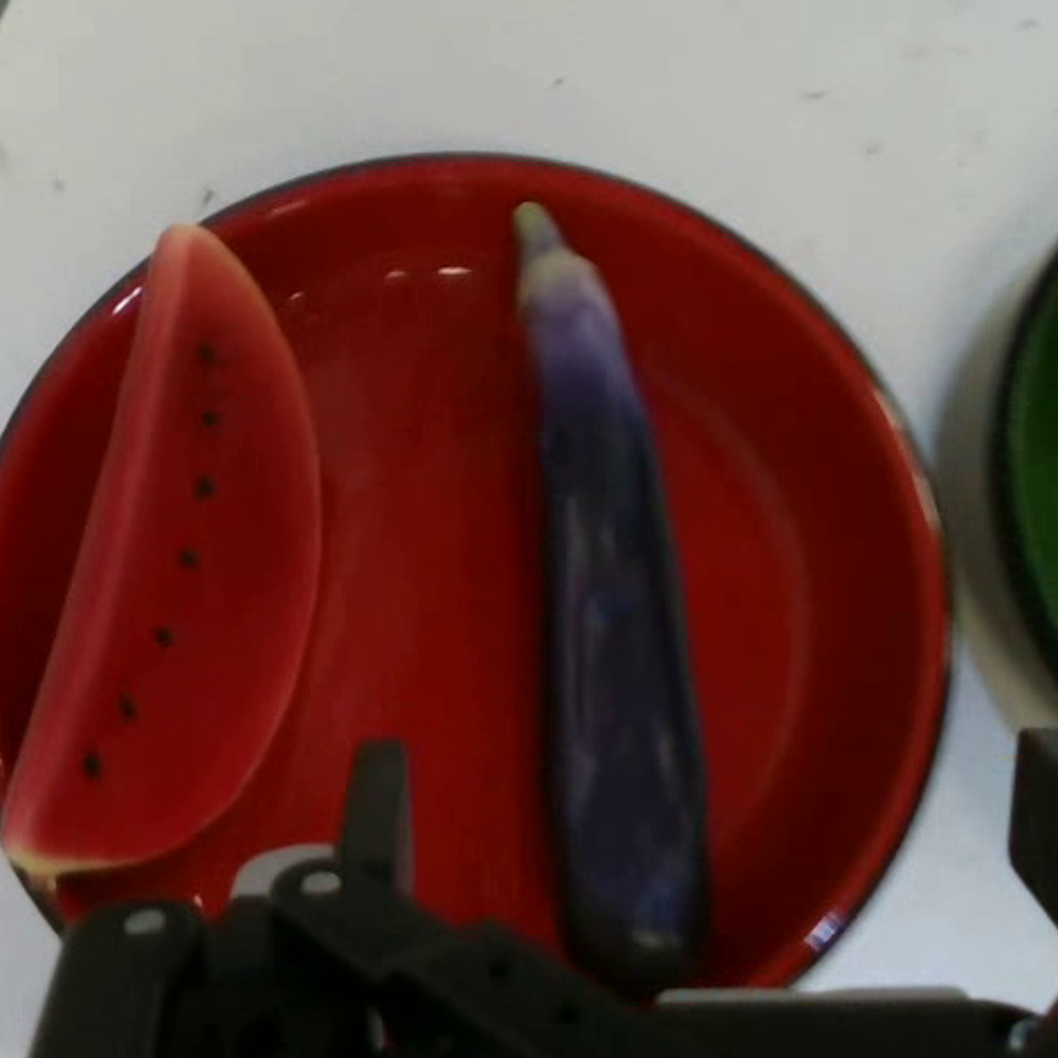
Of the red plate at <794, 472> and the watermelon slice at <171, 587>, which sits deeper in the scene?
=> red plate
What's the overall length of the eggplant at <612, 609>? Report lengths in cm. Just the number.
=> 18.4
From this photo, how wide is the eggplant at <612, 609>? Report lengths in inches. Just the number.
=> 1.3
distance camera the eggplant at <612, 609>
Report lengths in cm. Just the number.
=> 32.6
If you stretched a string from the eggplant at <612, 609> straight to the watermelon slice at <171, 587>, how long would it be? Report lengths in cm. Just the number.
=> 10.4
